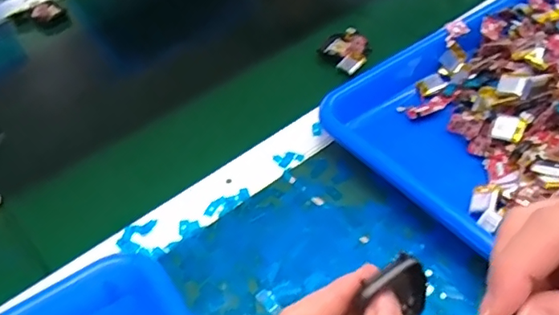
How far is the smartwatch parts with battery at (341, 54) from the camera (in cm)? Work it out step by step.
Edge pixels: (331, 35), (364, 64)
Real span ≈ 4.4 cm
Span in the image = √((364 - 331)² + (64 - 35)²) = 44 px
Focal length ≈ 520 px
Distance from the camera = focal length · real span / span in the image = 520 · 4.4 / 44 = 52.0 cm
